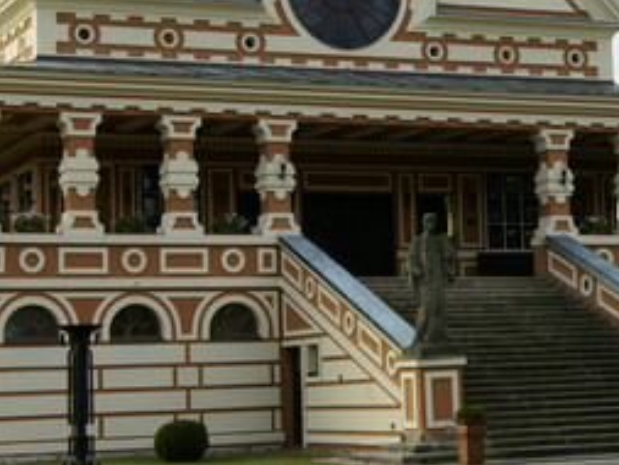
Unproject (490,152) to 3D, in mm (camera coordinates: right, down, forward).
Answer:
(4113, -1806, 37911)

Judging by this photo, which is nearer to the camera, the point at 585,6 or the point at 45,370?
the point at 45,370

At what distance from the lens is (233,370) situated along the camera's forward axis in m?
32.8

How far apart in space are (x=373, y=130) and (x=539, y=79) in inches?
174

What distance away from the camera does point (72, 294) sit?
104ft

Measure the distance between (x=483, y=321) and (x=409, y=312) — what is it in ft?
4.80

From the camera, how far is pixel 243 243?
32935 millimetres

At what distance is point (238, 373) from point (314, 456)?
3.52 meters

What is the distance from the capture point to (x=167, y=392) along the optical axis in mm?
32207

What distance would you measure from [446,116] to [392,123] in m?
1.18

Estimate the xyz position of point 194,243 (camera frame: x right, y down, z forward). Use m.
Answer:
(-2.22, 0.21, 32.60)

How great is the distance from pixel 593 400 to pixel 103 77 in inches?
427

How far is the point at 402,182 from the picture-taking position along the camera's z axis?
3746cm

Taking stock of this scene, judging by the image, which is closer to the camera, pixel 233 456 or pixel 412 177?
pixel 233 456

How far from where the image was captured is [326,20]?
1428 inches

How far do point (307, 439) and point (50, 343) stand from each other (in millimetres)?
5093

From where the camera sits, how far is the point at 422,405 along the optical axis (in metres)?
26.5

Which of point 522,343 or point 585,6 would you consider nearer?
point 522,343

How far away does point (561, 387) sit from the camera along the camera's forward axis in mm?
29387

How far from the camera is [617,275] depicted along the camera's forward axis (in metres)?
33.0

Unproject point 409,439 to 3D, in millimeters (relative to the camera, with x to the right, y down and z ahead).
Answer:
(1588, 3262, 26587)
